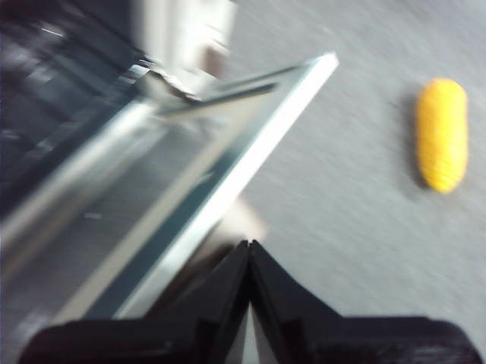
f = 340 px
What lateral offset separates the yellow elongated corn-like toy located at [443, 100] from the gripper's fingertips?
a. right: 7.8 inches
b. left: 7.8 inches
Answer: a.
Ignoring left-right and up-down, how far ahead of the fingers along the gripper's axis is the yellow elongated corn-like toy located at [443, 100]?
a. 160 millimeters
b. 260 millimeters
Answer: b.
